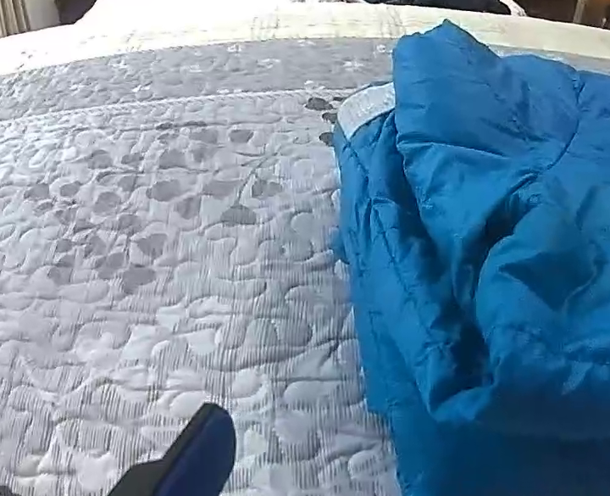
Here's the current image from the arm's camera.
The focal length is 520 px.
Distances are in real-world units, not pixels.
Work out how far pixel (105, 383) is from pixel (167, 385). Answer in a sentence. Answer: Taking depth into account, pixel (105, 383) and pixel (167, 385) are 3.9cm apart.
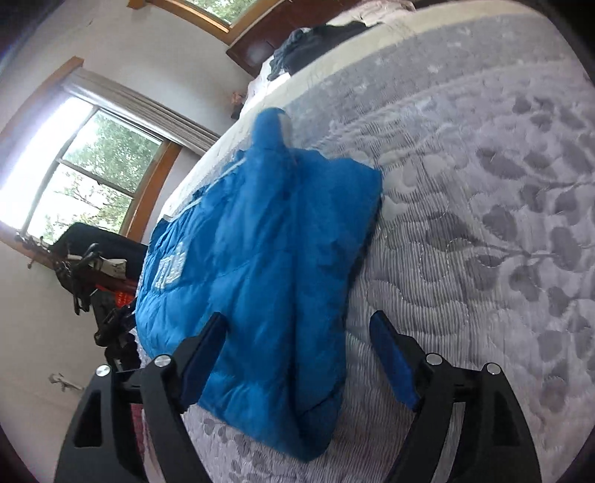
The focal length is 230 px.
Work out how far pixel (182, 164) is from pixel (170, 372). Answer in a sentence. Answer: Taking depth into account, pixel (182, 164) and pixel (170, 372) are 227.6cm apart.
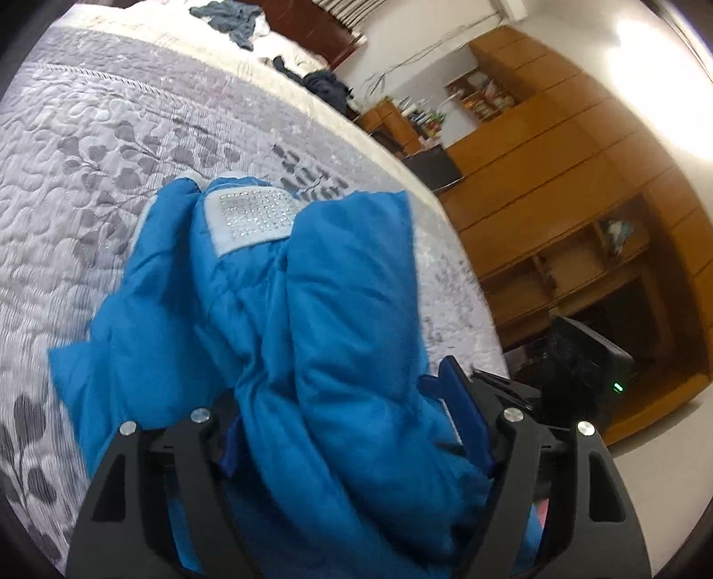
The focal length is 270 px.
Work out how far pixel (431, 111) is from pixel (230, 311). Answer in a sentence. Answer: Taking depth into account, pixel (431, 111) and pixel (230, 311) are 352.7cm apart.
